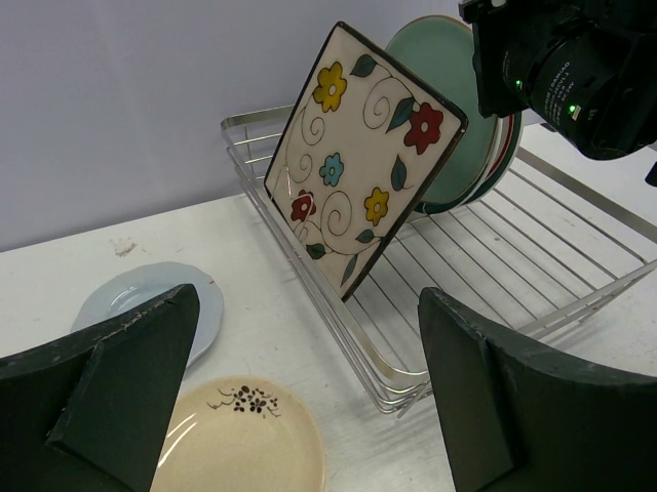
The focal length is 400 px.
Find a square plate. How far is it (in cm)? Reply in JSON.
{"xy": [371, 133], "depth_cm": 37.4}
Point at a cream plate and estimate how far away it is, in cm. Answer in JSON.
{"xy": [242, 435], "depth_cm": 34.1}
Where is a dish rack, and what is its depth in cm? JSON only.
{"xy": [532, 255], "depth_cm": 49.4}
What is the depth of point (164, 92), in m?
0.459
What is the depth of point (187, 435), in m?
0.340
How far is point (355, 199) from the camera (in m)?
0.389
